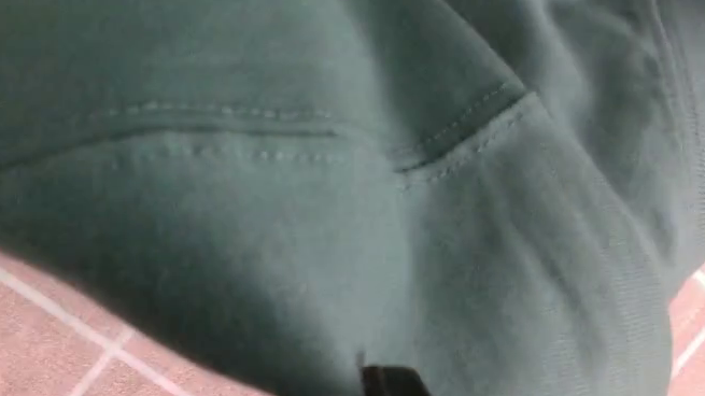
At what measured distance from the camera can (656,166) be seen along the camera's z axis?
27.6cm

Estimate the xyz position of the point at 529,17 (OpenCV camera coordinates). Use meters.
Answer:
(0.047, -0.048, 0.262)

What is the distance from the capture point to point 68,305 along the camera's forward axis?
0.254 meters

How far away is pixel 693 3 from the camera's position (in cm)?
27.7

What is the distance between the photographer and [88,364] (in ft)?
0.848

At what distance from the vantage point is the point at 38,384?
0.845 feet

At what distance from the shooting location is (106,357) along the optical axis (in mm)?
259

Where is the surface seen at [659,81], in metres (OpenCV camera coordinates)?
(0.085, -0.032, 0.274)

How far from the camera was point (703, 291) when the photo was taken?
1.014ft

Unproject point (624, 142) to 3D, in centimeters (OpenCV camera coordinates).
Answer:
(7.5, -1.5, 27.2)

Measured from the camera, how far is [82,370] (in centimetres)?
25.9

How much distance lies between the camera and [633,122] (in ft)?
0.893
